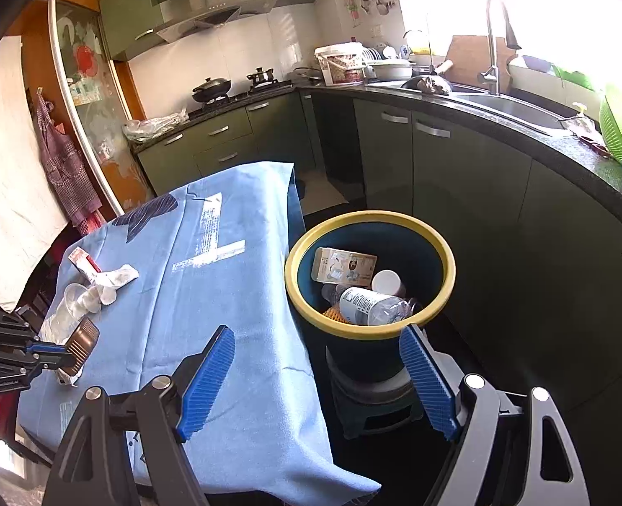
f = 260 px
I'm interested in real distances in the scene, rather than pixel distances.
Estimate the distance that separates the spot at (452, 193) and the spot at (382, 188).
Answer: 0.455 m.
Farther one, the spot at (503, 171) or the spot at (452, 193)?
Answer: The spot at (452, 193).
How far away from the viewer does the spot at (223, 53) sit?
Answer: 1.636 m.
Can you tell how far the spot at (382, 188) is from the camera?
Answer: 1.037 m.
